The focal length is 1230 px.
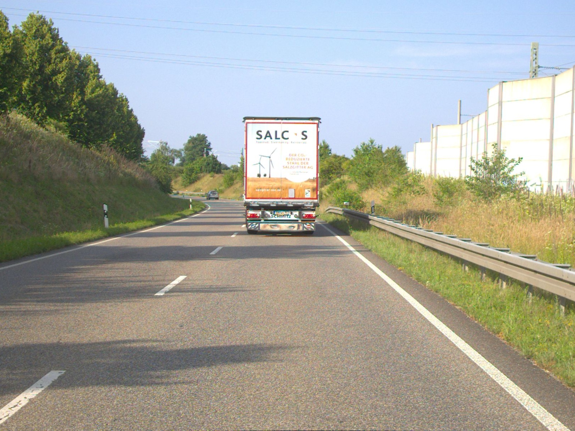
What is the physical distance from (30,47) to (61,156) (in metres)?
6.00

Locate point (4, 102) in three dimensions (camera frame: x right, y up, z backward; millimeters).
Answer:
(-15129, 5982, -65950)

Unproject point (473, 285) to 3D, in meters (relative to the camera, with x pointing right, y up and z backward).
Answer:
(2.78, -1.04, -18.33)

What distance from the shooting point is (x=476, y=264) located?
22673mm

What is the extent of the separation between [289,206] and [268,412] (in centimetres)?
3610

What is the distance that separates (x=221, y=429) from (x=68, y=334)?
5.32 meters

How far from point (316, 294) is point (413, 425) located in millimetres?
9917

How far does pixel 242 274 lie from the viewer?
22.1 m

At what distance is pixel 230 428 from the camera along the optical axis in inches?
311

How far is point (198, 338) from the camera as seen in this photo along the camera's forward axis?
498 inches

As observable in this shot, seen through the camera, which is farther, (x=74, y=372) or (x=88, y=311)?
(x=88, y=311)

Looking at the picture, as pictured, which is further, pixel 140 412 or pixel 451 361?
pixel 451 361

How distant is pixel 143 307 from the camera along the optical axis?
51.9 ft

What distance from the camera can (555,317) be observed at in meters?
14.4

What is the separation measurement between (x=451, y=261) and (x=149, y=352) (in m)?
13.3

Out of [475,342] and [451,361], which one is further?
[475,342]

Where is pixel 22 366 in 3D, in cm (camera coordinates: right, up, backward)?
(-225, -128, -1047)

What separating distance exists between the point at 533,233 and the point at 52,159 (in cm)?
4065

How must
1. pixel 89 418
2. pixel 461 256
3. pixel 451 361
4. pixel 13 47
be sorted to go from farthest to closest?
pixel 13 47
pixel 461 256
pixel 451 361
pixel 89 418

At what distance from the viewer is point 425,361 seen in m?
11.0

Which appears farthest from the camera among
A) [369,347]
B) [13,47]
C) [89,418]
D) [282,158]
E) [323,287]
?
[13,47]

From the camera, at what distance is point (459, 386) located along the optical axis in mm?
9721

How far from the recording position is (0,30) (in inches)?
2582
